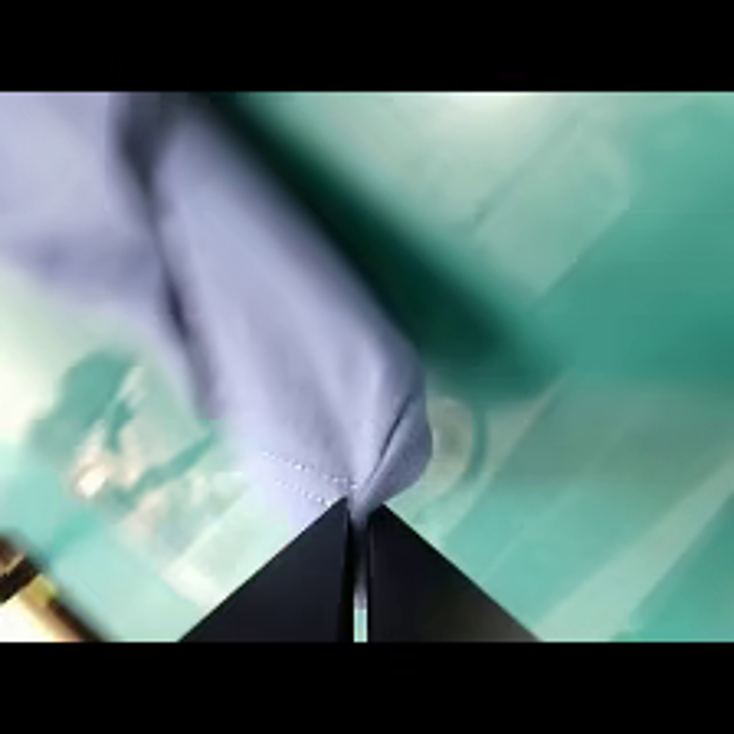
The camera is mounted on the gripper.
Q1. what is distance of point (x=460, y=227) to the camera
(in m)
A1. It's about 0.143m away.

Q2. what is distance of point (x=427, y=181) to the camera
(in m)
A2. It's about 0.140m away.

Q3. what is distance of point (x=440, y=198) to the camera
(in m)
A3. It's about 0.141m away.

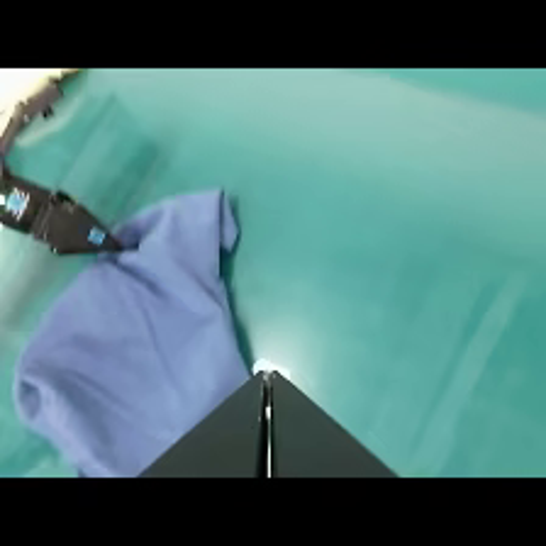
Q4. what is distance of point (x=67, y=325) to the camera
(in m)
A4. It's about 0.641m away.

Q5. what is distance of point (x=296, y=320) to the camera
(in m)
A5. It's about 0.582m away.

Q6. what is distance of point (x=208, y=361) to the camera
(in m)
A6. It's about 0.565m away.

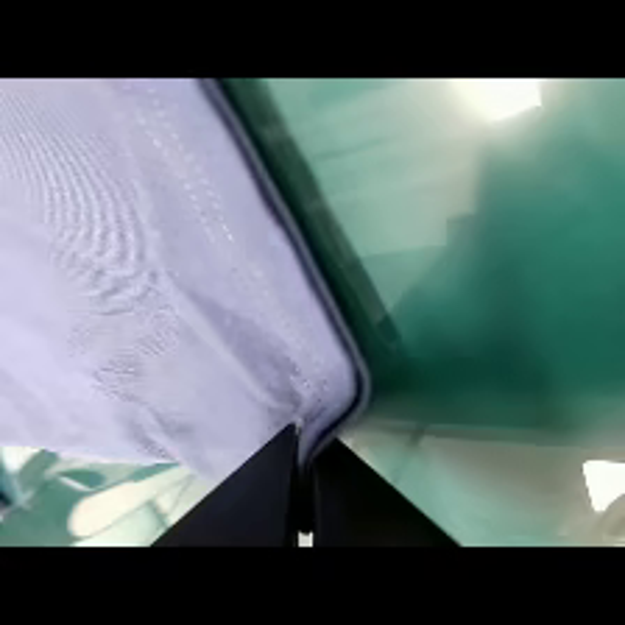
Q7. what is distance of point (x=565, y=174) to the camera
(in m)
A7. It's about 0.098m away.

Q8. what is distance of point (x=475, y=319) to the camera
(in m)
A8. It's about 0.122m away.

Q9. what is distance of point (x=470, y=305) to the camera
(in m)
A9. It's about 0.121m away.

